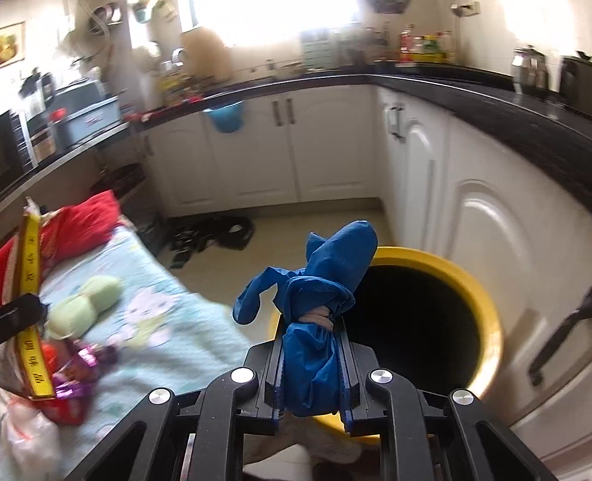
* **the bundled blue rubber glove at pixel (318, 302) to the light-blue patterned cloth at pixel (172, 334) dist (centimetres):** 20.9
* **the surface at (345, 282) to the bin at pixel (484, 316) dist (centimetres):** 24.7
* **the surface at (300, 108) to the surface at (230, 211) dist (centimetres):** 72.5
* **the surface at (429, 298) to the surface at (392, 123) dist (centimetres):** 64.4
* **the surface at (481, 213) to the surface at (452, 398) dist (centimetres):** 32.7
